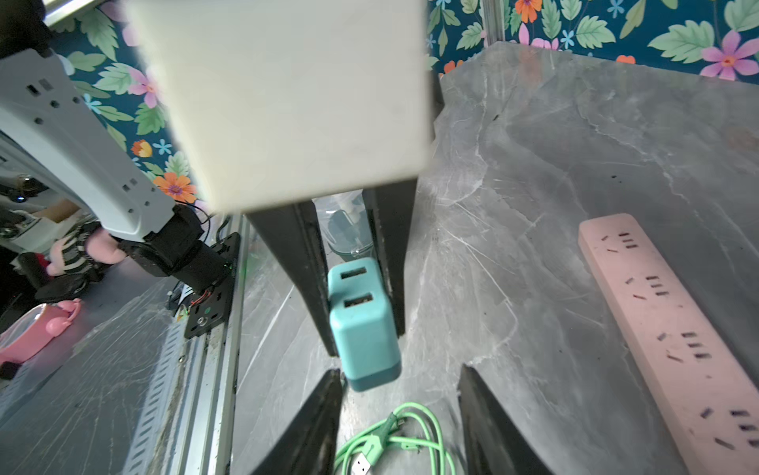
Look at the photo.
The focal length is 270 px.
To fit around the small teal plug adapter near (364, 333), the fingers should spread 2.5 centimeters.
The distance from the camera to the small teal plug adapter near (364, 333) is 10.5 centimeters.
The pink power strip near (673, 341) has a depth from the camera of 18.3 centimeters.
